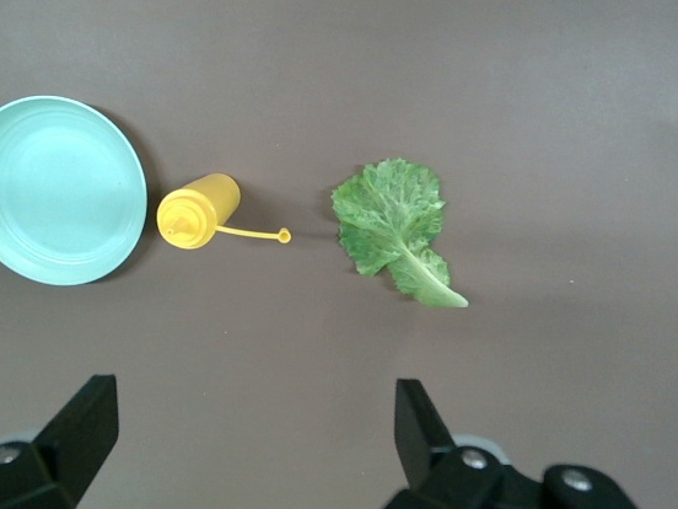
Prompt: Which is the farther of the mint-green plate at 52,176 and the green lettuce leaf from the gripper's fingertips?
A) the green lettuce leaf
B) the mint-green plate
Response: B) the mint-green plate

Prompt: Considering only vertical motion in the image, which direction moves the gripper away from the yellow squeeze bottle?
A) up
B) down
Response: B) down

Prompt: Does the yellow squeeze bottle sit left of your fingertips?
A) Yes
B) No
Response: A) Yes

